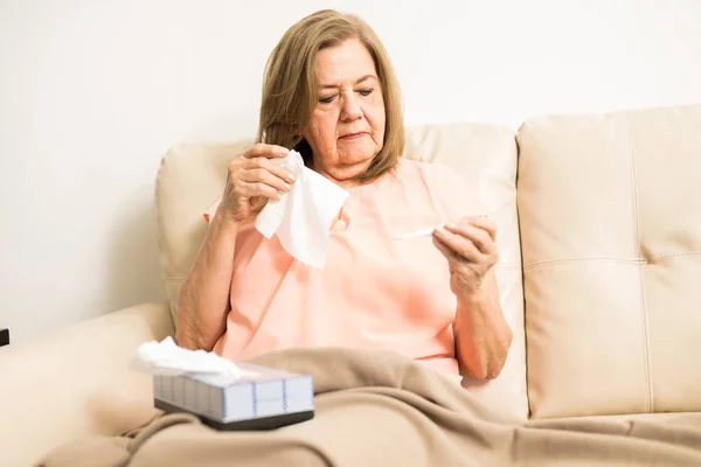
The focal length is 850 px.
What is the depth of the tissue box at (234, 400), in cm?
107.3
